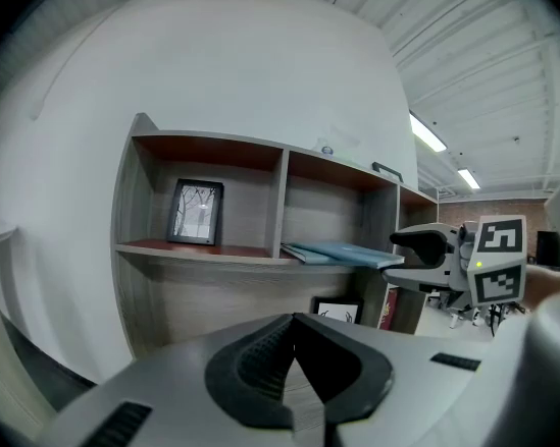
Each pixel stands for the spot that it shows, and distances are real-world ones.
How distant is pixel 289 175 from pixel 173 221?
31.0 cm

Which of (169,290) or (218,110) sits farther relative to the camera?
(218,110)

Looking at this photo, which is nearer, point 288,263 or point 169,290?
point 288,263

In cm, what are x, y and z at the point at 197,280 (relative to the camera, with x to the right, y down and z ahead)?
(-21.4, 14.3, 35.6)

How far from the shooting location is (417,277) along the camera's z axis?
0.148 meters

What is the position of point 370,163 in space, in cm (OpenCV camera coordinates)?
(31.7, -21.9, 48.1)

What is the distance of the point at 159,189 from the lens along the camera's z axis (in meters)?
0.340

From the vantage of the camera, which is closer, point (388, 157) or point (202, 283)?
point (202, 283)

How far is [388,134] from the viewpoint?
511 mm

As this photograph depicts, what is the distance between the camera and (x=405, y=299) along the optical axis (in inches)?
17.97

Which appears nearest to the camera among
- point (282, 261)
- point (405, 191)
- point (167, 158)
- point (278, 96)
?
point (282, 261)

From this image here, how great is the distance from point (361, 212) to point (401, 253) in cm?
27.2

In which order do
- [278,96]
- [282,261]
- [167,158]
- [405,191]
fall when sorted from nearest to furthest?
1. [282,261]
2. [167,158]
3. [405,191]
4. [278,96]

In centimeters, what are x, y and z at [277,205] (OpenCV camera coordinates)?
(-0.4, -3.3, 27.2)

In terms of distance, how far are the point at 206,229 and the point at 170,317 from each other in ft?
0.907

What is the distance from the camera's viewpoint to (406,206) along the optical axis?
1.637ft

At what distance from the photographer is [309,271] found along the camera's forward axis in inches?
16.41

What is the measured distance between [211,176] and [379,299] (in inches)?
21.89

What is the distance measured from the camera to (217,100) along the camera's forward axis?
37.3 cm

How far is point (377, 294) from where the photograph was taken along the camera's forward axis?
0.356 m

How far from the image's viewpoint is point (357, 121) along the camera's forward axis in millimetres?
474

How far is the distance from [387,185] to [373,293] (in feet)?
1.009

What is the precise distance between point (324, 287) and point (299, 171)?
1.129 feet
